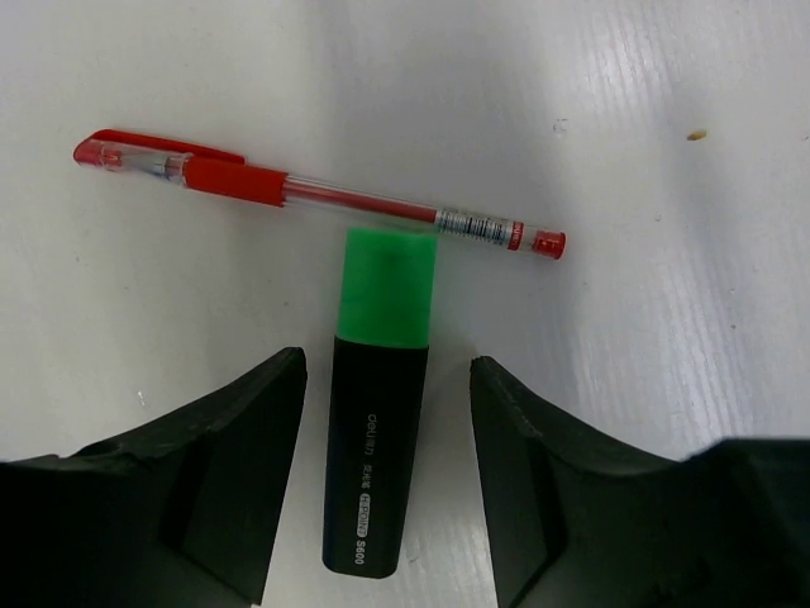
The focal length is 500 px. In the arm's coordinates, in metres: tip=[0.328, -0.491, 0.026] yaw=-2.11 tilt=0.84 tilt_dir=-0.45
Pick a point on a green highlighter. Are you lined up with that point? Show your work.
Green highlighter: at (377, 418)
Going straight down, the gripper lands at: (384, 364)
Gap right in the picture ≈ -0.001 m
Gap up in the picture ≈ -0.014 m
Picture right, in the arm's axes = (cos(yaw), sin(yaw)) = (cos(-2.11), sin(-2.11)) = (-0.513, -0.858)
Picture up, in the arm's axes = (-sin(yaw), cos(yaw)) = (0.858, -0.513)
Move = gap right × picture right + gap up × picture up = -0.001 × (-0.513, -0.858) + (-0.014) × (0.858, -0.513) = (-0.011, 0.008) m
Goal = tip + move = (0.328, -0.491) + (-0.011, 0.008) = (0.317, -0.483) m
Length of the move = √((-0.011)² + 0.008²) = 0.014 m
Lined up (within 0.02 m)? 0.014 < 0.02, so yes
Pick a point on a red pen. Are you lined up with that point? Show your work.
Red pen: at (317, 190)
Going straight down, the gripper lands at: (384, 364)
Gap right in the picture ≈ -0.021 m
Gap up in the picture ≈ 0.052 m
Picture right, in the arm's axes = (cos(yaw), sin(yaw)) = (cos(-2.11), sin(-2.11)) = (-0.513, -0.858)
Picture up, in the arm's axes = (-sin(yaw), cos(yaw)) = (0.858, -0.513)
Move = gap right × picture right + gap up × picture up = -0.021 × (-0.513, -0.858) + 0.052 × (0.858, -0.513) = (0.055, -0.009) m
Goal = tip + move = (0.328, -0.491) + (0.055, -0.009) = (0.383, -0.500) m
Length of the move = √(0.055² + (-0.009)²) = 0.056 m
Lined up (within 0.02 m)? 0.056 ≥ 0.02, so no
